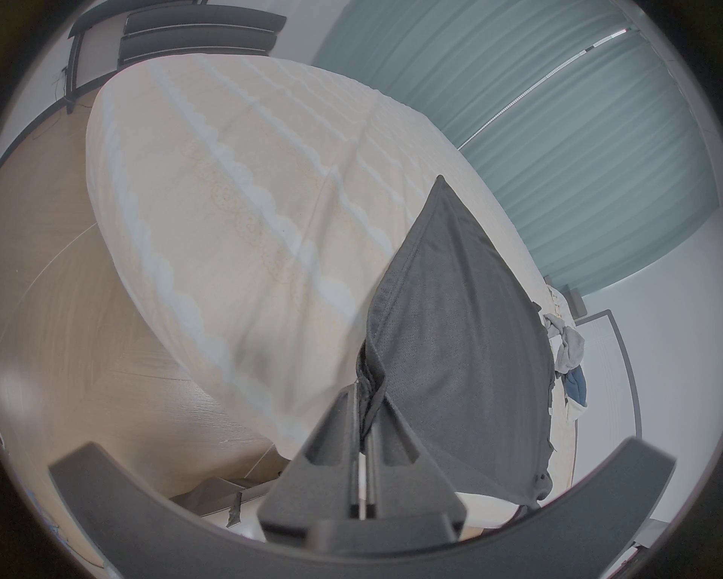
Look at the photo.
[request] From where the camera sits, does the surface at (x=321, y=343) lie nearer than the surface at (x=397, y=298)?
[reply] Yes.
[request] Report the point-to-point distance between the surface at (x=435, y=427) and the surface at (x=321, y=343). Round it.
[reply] About 4 in.
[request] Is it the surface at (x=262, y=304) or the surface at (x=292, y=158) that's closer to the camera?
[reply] The surface at (x=262, y=304).
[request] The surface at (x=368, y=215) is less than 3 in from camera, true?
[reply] No.
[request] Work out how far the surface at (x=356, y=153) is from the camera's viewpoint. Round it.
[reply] About 8 in.
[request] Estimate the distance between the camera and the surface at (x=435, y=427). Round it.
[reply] About 5 in.
